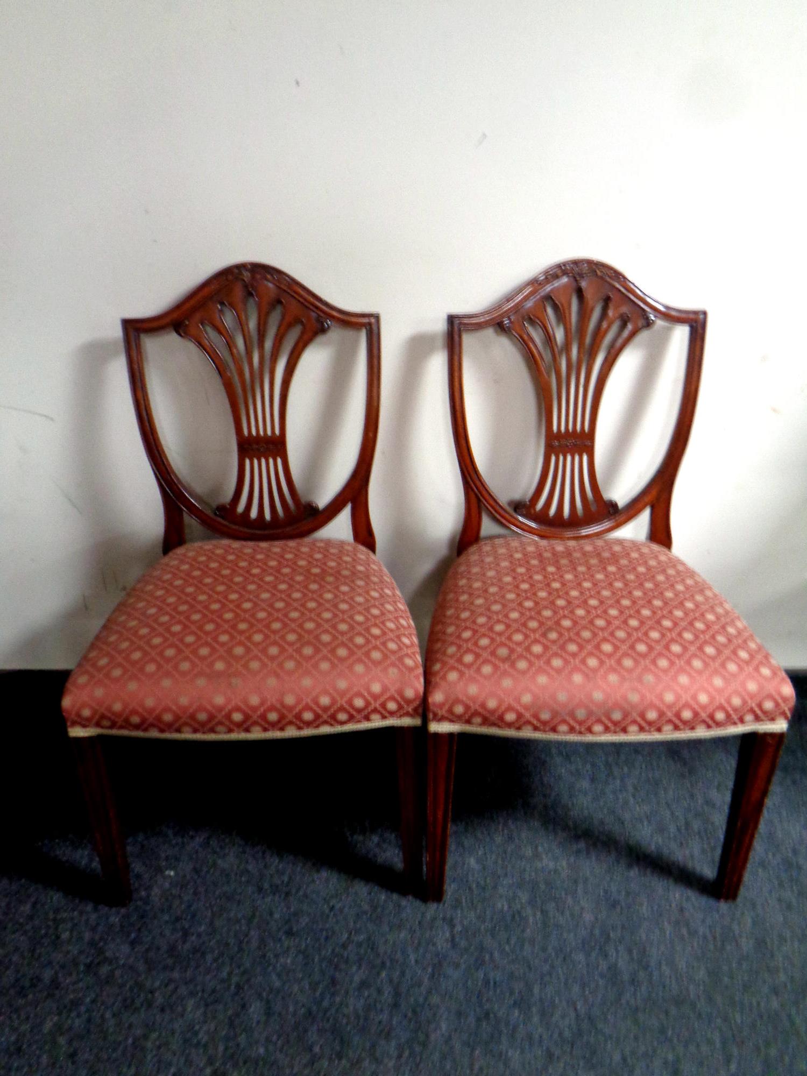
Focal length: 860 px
The estimated depth of the shield back chair @ (x=585, y=586) from the camera is 4.1 feet.
Judging by eye, the upholstered seat cushion @ (x=594, y=646) is 3.7 feet from the camera.
Judging by eye, the mahogany chair frame @ (x=585, y=499) is 4.7 feet from the camera.
From the viewpoint of this photo, the surface at (x=260, y=336) is 4.4 feet away.
Relative to the camera, the surface at (x=153, y=125) sits at a depth of 4.2 feet.
The z-distance from the camera to the surface at (x=65, y=518) is 5.2 feet.
The distance of the mahogany chair frame @ (x=585, y=499) from the shield back chair @ (x=585, y=586) is about 0.7 feet.
The surface at (x=162, y=801) is at a depth of 4.7 feet.
